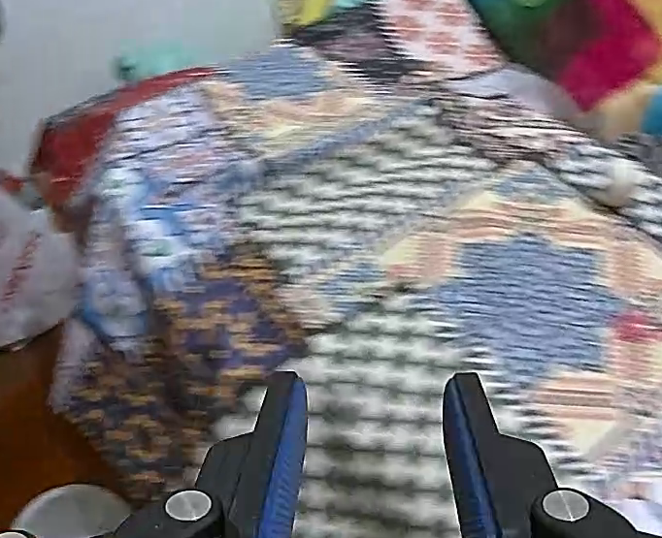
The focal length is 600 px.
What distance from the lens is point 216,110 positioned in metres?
0.54

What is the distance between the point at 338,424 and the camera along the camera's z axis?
1.163 ft

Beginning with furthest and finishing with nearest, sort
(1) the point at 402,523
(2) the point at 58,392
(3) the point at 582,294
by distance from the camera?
(2) the point at 58,392
(3) the point at 582,294
(1) the point at 402,523

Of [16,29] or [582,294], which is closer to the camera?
[582,294]

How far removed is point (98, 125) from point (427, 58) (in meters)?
0.43

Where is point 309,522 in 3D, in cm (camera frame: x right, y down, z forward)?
(-1.5, 16.1, 35.5)

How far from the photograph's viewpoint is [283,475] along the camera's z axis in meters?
0.10

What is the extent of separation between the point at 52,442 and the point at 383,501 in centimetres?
76.8

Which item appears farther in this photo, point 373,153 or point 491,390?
point 373,153

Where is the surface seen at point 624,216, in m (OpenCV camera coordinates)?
(0.229, -0.040, 0.428)

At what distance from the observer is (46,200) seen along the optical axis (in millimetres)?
722

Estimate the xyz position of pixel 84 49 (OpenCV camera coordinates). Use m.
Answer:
(-0.519, -0.450, 1.116)

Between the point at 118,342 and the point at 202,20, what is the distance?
0.96 meters

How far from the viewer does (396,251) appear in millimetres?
441

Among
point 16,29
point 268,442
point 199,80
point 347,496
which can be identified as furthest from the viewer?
point 16,29

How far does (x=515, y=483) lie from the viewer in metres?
0.08

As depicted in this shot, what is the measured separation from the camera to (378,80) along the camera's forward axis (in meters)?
0.61

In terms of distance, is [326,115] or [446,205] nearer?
[446,205]

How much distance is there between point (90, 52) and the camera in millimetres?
1127

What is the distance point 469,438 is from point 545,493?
19 millimetres

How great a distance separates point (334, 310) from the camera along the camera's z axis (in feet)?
1.34

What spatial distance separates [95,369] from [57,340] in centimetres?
63.2

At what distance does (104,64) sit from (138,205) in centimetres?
86.8
